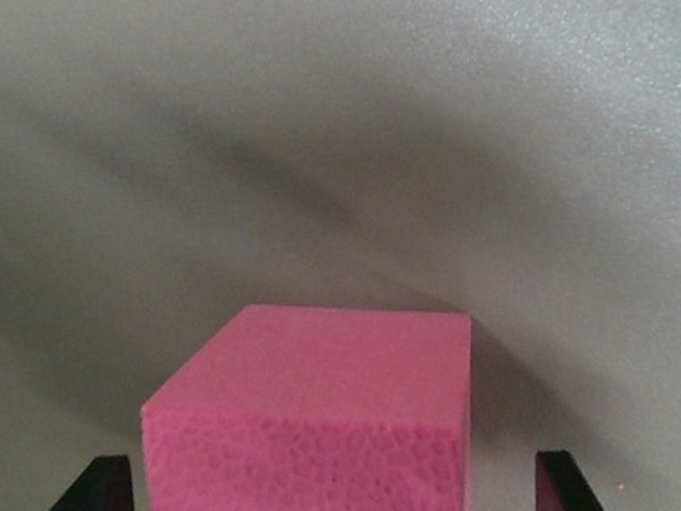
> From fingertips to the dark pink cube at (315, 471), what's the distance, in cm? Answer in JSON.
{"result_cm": 4.4}
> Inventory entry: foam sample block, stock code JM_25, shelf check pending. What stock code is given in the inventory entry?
The stock code is JM_25.
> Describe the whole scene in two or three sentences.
A pink block with a foam-like, dimpled front face sits on a plain greyish surface. Soft shadows fall across the surface behind it. The dark tips of two gripper fingers show at the bottom, one on either side of the block.
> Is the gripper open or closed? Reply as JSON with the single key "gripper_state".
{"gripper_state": "open"}
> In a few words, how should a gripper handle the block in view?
Grip its sides gently, without squashing it.
